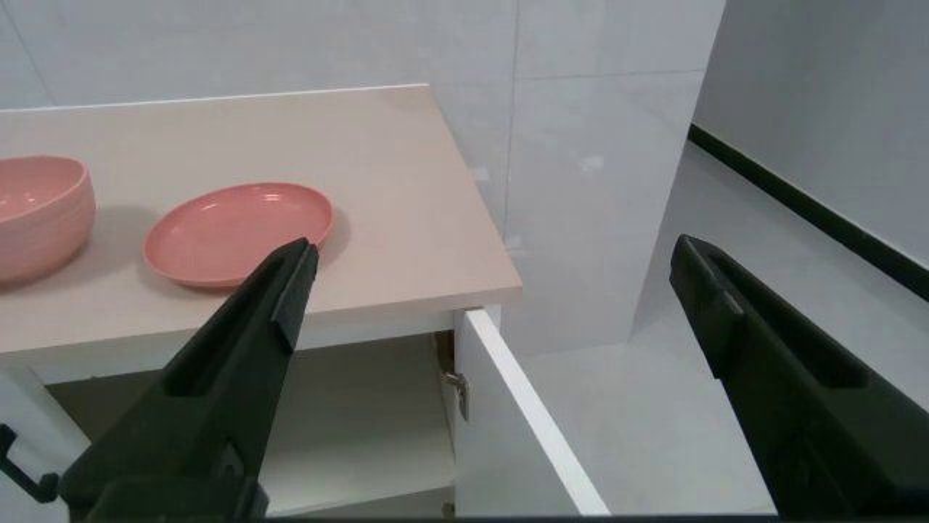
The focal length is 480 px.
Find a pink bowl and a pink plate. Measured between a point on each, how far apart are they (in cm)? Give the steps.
Pink bowl: at (44, 175), depth: about 46.6 cm
Pink plate: at (211, 240), depth: about 46.5 cm
Gap in the image plane: about 17.7 cm
Depth gap = 46.6 - 46.5 = 0.1 cm
Straight-line distance = sqrt(gap in the image plane^2 + depth gap^2) = sqrt(17.7^2 + 0.1^2) = 17.7 cm
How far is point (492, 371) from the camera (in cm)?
38.2
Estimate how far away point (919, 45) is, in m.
1.223
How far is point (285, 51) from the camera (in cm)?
80.8
